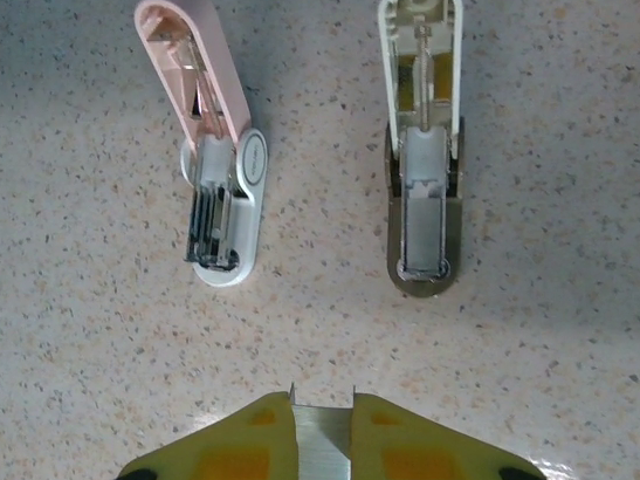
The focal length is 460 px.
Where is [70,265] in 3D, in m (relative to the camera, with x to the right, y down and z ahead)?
(-0.123, 0.012, 0.225)

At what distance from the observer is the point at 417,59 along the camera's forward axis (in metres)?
0.138

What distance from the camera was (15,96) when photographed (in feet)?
0.783

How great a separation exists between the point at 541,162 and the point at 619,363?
0.254 feet

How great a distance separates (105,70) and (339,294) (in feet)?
0.520

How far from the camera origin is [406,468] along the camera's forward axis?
69 mm

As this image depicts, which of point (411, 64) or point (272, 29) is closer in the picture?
point (411, 64)

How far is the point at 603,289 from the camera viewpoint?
16.3 cm

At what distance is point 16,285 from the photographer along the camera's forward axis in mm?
233

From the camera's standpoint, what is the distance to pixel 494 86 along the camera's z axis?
17.6 cm

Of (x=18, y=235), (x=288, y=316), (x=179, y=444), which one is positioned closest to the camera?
(x=179, y=444)

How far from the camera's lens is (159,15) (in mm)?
142

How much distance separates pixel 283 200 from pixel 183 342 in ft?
0.260

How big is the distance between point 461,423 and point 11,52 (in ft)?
0.930

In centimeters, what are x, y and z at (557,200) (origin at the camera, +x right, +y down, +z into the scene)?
(8.7, -1.4, 16.8)

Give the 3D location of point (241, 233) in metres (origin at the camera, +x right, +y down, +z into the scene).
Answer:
(-0.032, -0.003, 0.189)

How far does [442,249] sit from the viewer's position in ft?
0.527

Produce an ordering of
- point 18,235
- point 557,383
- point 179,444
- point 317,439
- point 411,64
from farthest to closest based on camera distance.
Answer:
point 18,235 > point 557,383 > point 411,64 > point 317,439 > point 179,444

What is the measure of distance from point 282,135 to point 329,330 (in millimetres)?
85

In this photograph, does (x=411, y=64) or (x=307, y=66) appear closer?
(x=411, y=64)

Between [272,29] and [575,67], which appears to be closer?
[575,67]

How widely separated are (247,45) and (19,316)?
0.178m

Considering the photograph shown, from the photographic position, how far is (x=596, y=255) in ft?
0.538
